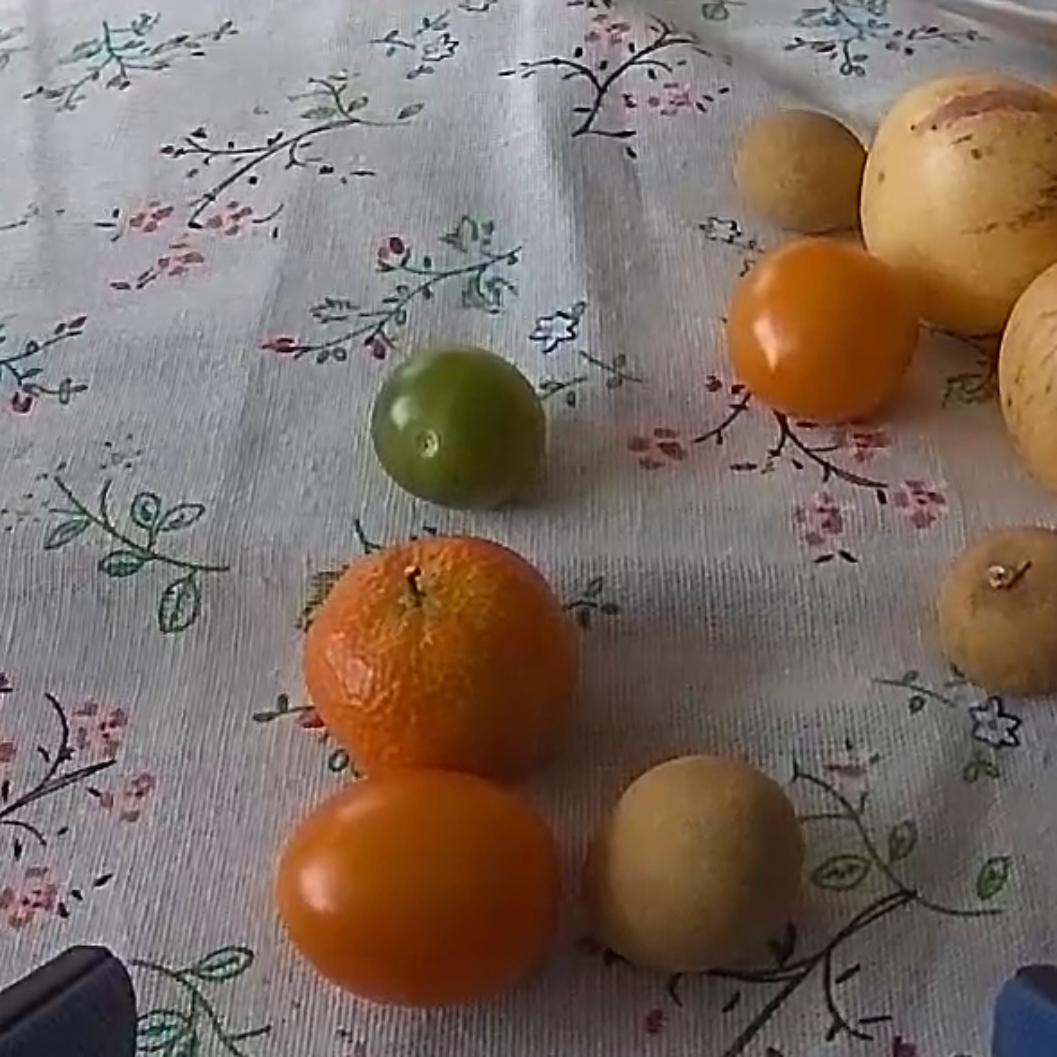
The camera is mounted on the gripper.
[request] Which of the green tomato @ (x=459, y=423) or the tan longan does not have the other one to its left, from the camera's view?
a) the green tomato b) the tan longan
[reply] a
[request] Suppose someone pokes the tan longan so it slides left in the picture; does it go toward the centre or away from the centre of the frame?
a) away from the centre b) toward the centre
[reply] b
